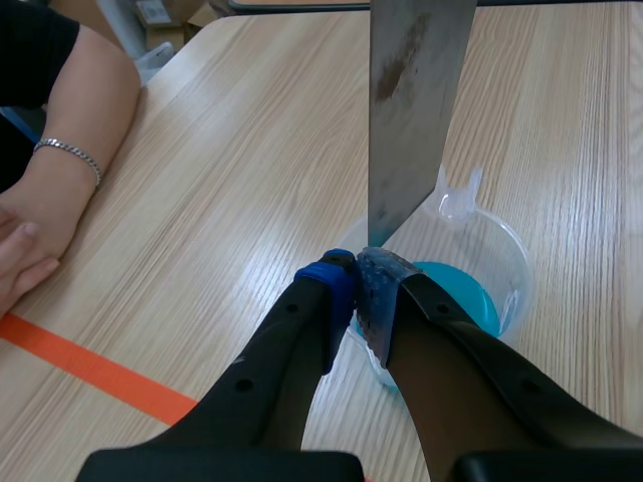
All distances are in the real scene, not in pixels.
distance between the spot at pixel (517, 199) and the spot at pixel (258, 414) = 29 cm.
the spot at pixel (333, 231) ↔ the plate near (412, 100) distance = 21 cm.
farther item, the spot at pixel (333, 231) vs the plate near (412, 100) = The spot at pixel (333, 231).
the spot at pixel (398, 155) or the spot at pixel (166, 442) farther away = The spot at pixel (398, 155).
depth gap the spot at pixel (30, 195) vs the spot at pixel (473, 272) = 12 cm.
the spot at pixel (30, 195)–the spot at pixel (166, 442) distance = 39 cm.
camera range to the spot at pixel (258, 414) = 6 cm.
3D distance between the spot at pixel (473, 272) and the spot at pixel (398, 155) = 13 cm.
